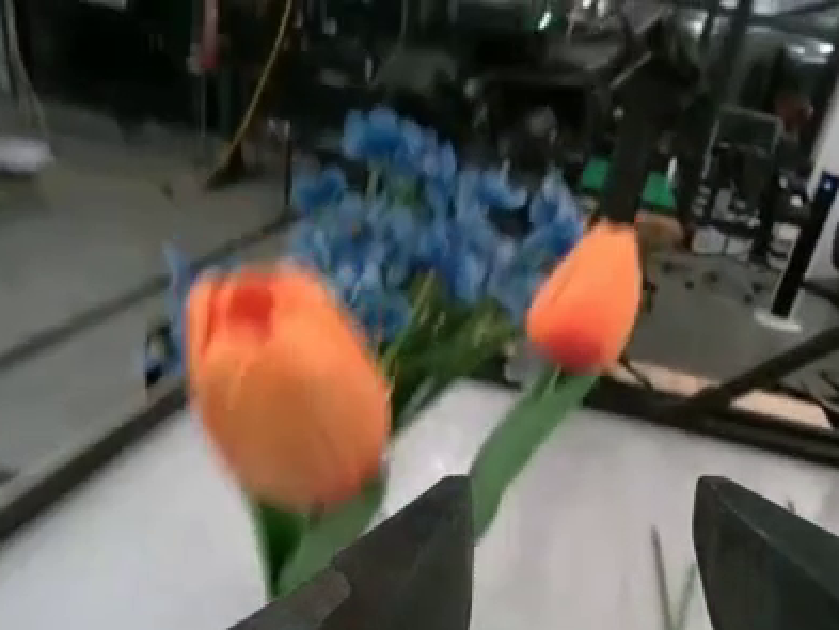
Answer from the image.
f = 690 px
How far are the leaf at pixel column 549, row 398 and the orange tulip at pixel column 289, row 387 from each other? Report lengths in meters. 0.129
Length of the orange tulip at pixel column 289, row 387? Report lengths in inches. 1.7
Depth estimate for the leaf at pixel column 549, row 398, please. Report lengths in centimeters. 22.8
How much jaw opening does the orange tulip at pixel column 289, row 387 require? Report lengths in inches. 1.1
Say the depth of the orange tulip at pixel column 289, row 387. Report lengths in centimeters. 10.8
